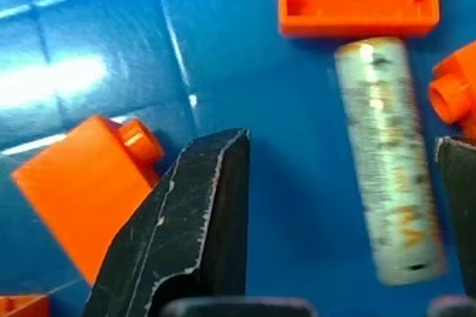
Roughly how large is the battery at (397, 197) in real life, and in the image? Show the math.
True size ~ 4.6 cm
Opposite edges: (367, 41), (414, 282)
Size in pixels = sqrt((414 - 367)**2 + (282 - 41)**2) = 246 px
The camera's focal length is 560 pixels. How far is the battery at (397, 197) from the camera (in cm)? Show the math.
Distance = focal length * true size / size in pixels = 560 * 4.6 / 246 = 10.5 cm
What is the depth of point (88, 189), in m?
0.098
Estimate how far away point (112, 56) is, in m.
0.119
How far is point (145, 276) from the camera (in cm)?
6.6
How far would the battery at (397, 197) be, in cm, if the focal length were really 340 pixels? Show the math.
Distance = focal length * true size / size in pixels = 340 * 4.6 / 246 = 6.4 cm
